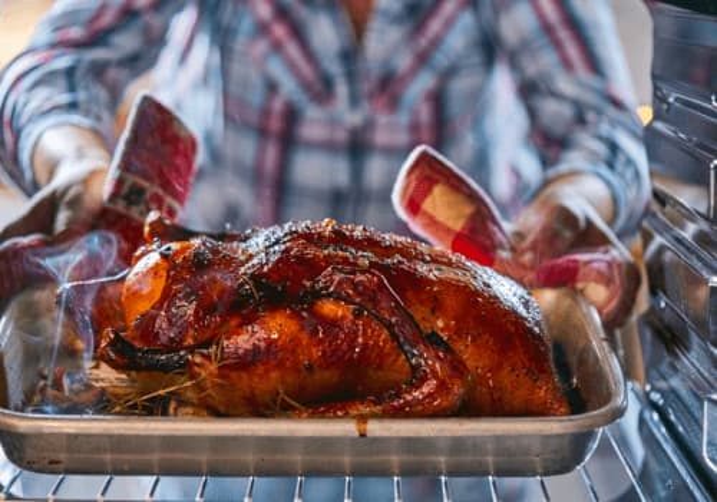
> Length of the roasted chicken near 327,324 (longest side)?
30.3 centimeters
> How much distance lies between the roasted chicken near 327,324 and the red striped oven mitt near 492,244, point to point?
25.0 centimeters
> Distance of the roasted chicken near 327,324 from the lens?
98.1 centimeters
